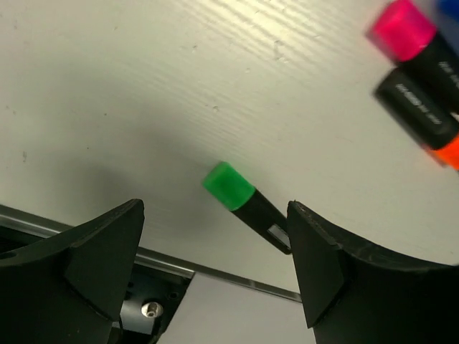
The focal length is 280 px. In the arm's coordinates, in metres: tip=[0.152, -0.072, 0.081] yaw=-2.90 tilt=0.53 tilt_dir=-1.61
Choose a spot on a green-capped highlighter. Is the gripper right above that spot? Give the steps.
Green-capped highlighter: pixel (228, 186)
Spot straight below the gripper: (202, 162)
Offset right in the image ≈ 0.018 m
Offset up in the image ≈ -0.016 m
Image right, in the arm's axes = (cos(yaw), sin(yaw)) = (cos(-2.90), sin(-2.90)) = (-0.971, -0.239)
Image up, in the arm's axes = (-sin(yaw), cos(yaw)) = (0.239, -0.971)
Move = offset right * image right + offset up * image up = 0.018 * (-0.971, -0.239) + (-0.016) * (0.239, -0.971) = (-0.021, 0.011) m
Goal = tip + move = (0.152, -0.072) + (-0.021, 0.011) = (0.131, -0.061) m
Distance to move = sqrt((-0.021)^2 + 0.011^2) = 0.024 m
Lined up (within 0.02 m)? 0.024 >= 0.02, so no
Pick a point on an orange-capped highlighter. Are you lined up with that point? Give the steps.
Orange-capped highlighter: pixel (429, 120)
Spot straight below the gripper: (202, 162)
Offset right in the image ≈ 0.169 m
Offset up in the image ≈ 0.031 m
Image right, in the arm's axes = (cos(yaw), sin(yaw)) = (cos(-2.90), sin(-2.90)) = (-0.971, -0.239)
Image up, in the arm's axes = (-sin(yaw), cos(yaw)) = (0.239, -0.971)
Move = offset right * image right + offset up * image up = 0.169 * (-0.971, -0.239) + 0.031 * (0.239, -0.971) = (-0.157, -0.070) m
Goal = tip + move = (0.152, -0.072) + (-0.157, -0.070) = (-0.005, -0.142) m
Distance to move = sqrt((-0.157)^2 + (-0.070)^2) = 0.172 m
Lined up (within 0.02 m)? 0.172 >= 0.02, so no
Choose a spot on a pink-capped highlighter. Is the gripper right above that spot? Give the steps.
Pink-capped highlighter: pixel (405, 32)
Spot straight below the gripper: (202, 162)
Offset right in the image ≈ 0.133 m
Offset up in the image ≈ 0.089 m
Image right, in the arm's axes = (cos(yaw), sin(yaw)) = (cos(-2.90), sin(-2.90)) = (-0.971, -0.239)
Image up, in the arm's axes = (-sin(yaw), cos(yaw)) = (0.239, -0.971)
Move = offset right * image right + offset up * image up = 0.133 * (-0.971, -0.239) + 0.089 * (0.239, -0.971) = (-0.108, -0.118) m
Goal = tip + move = (0.152, -0.072) + (-0.108, -0.118) = (0.044, -0.190) m
Distance to move = sqrt((-0.108)^2 + (-0.118)^2) = 0.160 m
Lined up (within 0.02 m)? 0.160 >= 0.02, so no
